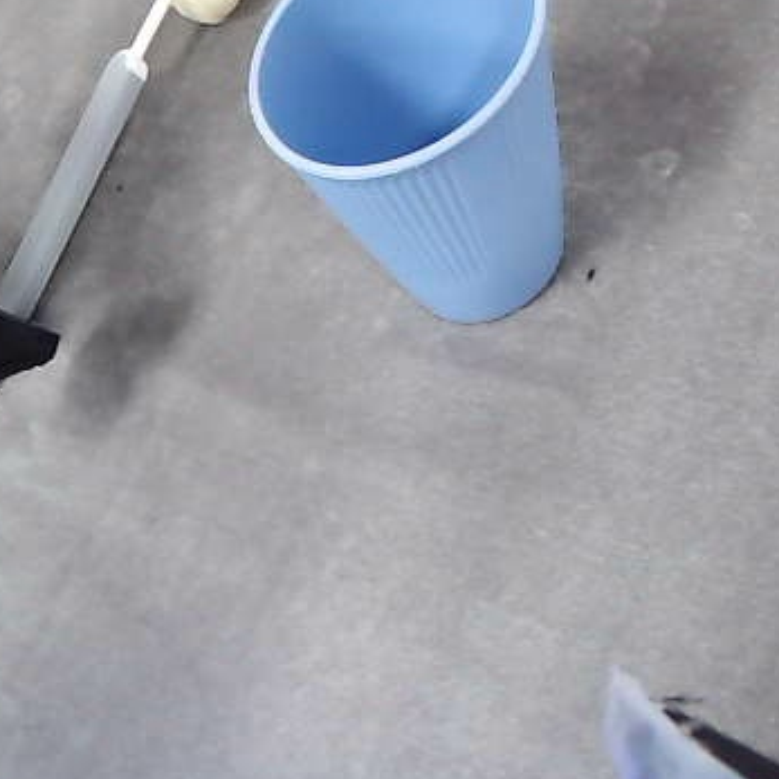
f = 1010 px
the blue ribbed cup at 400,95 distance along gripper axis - 24 cm
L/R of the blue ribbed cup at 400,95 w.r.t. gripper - right
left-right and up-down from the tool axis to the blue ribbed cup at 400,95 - right: 4 cm, then up: 8 cm
